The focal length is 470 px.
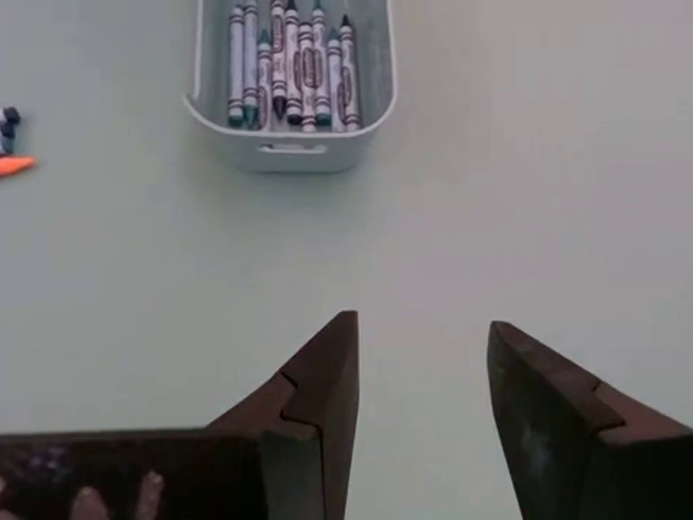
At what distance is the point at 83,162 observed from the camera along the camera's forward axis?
273 mm

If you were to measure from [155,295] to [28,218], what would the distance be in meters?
0.079

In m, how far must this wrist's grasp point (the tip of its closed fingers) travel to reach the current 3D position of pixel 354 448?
0.152

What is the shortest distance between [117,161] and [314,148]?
0.383 feet

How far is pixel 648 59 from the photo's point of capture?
32.1 centimetres

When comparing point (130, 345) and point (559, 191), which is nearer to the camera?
point (130, 345)

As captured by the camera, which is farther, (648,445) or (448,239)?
(448,239)

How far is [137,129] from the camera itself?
11.06 inches

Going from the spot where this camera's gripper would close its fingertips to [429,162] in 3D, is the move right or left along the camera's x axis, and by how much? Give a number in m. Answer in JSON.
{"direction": "right", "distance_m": 0.032}

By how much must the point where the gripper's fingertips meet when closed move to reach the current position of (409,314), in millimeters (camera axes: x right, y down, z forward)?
(15, 11, 152)

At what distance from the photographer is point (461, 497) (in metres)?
0.233

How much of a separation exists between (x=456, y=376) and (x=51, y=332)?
208 mm

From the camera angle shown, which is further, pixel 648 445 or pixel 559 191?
pixel 559 191

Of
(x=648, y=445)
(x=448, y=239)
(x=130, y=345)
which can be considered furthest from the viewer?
(x=448, y=239)

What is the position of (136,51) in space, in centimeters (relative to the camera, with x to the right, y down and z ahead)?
(-12.7, -12.7, 29.6)

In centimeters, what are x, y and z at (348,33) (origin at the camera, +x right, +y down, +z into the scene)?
(0.2, -14.4, 29.9)

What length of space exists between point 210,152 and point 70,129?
78mm

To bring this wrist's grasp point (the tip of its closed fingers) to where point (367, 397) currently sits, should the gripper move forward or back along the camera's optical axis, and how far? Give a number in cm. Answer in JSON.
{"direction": "forward", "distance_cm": 13.7}

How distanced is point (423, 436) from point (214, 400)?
0.354ft

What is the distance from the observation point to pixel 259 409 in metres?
0.065

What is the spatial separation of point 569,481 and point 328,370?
0.131ft

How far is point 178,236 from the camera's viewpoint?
264 mm

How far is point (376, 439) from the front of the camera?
23.9 cm

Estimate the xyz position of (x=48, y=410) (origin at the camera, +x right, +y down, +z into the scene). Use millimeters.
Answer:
(-141, 72, 233)

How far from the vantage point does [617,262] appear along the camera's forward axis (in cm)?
27.6

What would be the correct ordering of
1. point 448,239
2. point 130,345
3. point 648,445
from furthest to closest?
point 448,239, point 130,345, point 648,445

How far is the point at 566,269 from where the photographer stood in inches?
10.76
